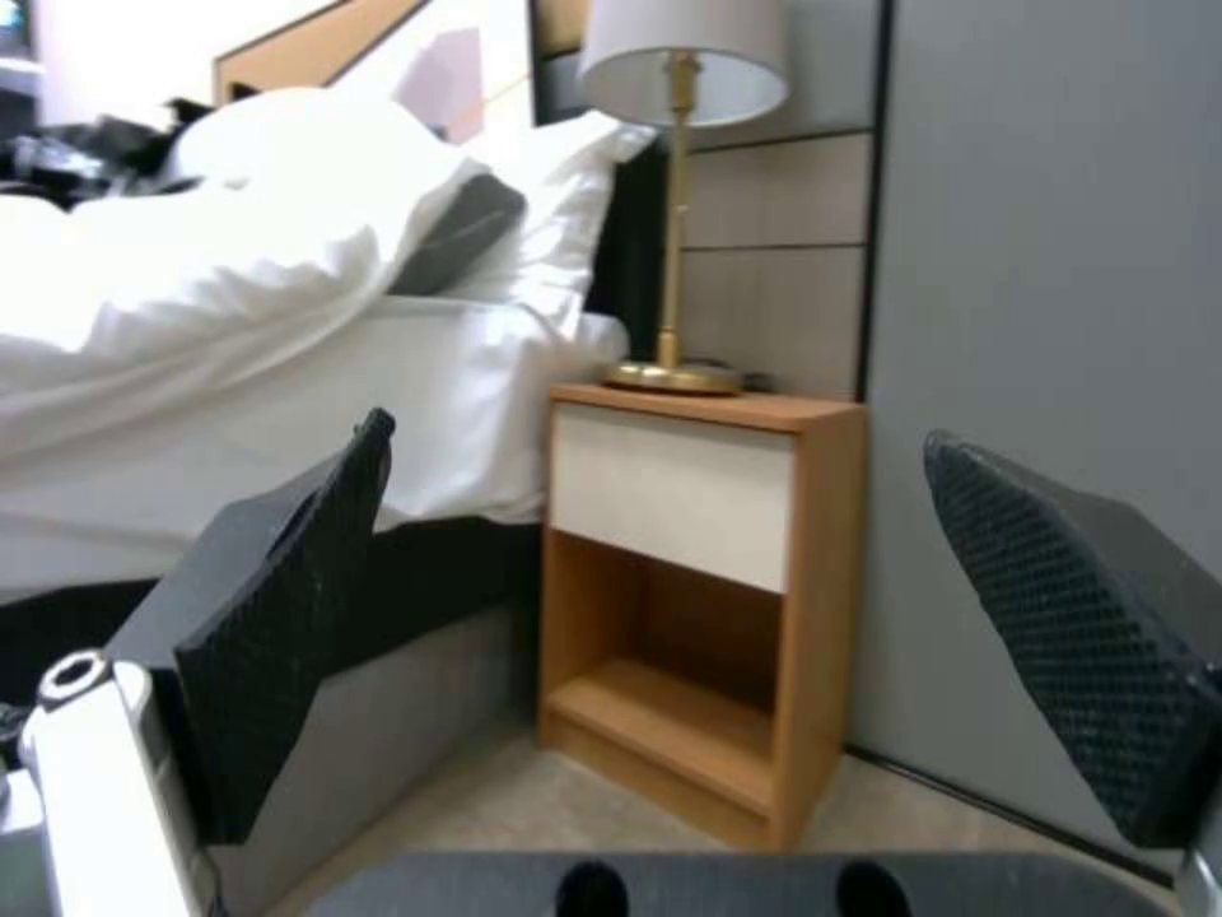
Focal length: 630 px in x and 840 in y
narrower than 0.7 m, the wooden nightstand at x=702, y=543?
Yes.
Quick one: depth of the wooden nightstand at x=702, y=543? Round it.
75 cm.
